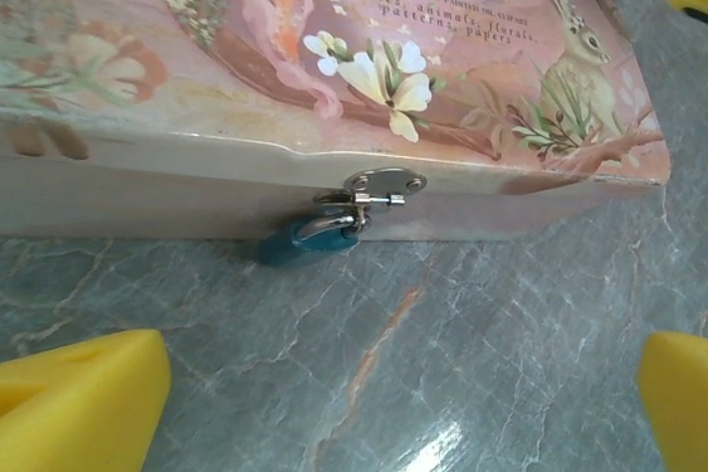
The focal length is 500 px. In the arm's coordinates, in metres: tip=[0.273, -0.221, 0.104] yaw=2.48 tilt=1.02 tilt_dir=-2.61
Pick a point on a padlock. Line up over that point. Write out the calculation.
Padlock: pixel (306, 239)
Where the gripper would land: (260, 381)
Gap right in the image ≈ -0.002 m
Gap up in the image ≈ 0.037 m
Image right, in the arm's axes = (cos(yaw), sin(yaw)) = (cos(2.48), sin(2.48)) = (-0.789, 0.614)
Image up, in the arm's axes = (-sin(yaw), cos(yaw)) = (-0.614, -0.789)
Move = gap right × image right + gap up × image up = -0.002 × (-0.789, 0.614) + 0.037 × (-0.614, -0.789) = (-0.021, -0.030) m
Goal = tip + move = (0.273, -0.221) + (-0.021, -0.030) = (0.252, -0.251) m
Distance to move = √((-0.021)² + (-0.030)²) = 0.037 m
Lined up before the move (within 0.02 m)? 0.037 ≥ 0.02, so no
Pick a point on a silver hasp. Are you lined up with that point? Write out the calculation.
Silver hasp: pixel (381, 185)
Where the gripper would land: (260, 381)
Gap right in the image ≈ 0.005 m
Gap up in the image ≈ 0.044 m
Image right, in the arm's axes = (cos(yaw), sin(yaw)) = (cos(2.48), sin(2.48)) = (-0.789, 0.614)
Image up, in the arm's axes = (-sin(yaw), cos(yaw)) = (-0.614, -0.789)
Move = gap right × image right + gap up × image up = 0.005 × (-0.789, 0.614) + 0.044 × (-0.614, -0.789) = (-0.031, -0.032) m
Goal = tip + move = (0.273, -0.221) + (-0.031, -0.032) = (0.242, -0.253) m
Distance to move = √((-0.031)² + (-0.032)²) = 0.045 m
Lined up (within 0.02 m)? 0.045 ≥ 0.02, so no
